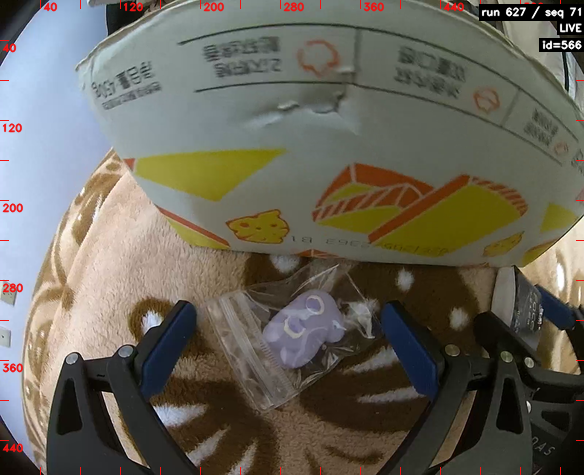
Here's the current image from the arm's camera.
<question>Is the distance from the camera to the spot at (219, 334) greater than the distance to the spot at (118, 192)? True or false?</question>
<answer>False.</answer>
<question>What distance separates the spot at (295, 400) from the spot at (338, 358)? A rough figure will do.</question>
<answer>3 cm.</answer>
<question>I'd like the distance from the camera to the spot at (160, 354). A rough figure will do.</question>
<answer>7 cm.</answer>
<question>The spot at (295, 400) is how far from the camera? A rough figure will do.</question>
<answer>10 cm.</answer>
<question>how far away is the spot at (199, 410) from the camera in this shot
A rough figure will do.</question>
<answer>9 cm.</answer>
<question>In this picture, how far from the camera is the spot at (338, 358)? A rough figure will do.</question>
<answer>10 cm.</answer>
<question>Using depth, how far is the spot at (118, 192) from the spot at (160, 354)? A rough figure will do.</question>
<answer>18 cm.</answer>
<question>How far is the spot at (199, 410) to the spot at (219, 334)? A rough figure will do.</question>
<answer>5 cm.</answer>
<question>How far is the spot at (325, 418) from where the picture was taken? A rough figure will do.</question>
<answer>9 cm.</answer>
